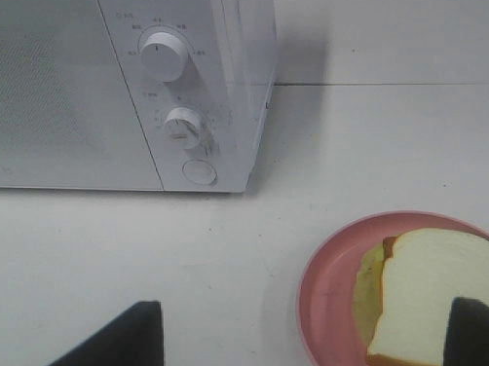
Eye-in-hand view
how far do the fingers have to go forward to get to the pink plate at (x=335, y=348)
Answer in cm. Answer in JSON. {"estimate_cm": 24.5}
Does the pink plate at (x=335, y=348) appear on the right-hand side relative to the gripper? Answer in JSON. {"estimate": true}
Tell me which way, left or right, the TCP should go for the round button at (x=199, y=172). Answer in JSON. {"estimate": "left"}
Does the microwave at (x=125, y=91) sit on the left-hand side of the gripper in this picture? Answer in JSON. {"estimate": true}
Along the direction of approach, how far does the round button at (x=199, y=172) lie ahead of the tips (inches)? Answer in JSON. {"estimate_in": 15.7}
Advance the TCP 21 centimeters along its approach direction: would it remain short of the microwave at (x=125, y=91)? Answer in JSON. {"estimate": true}
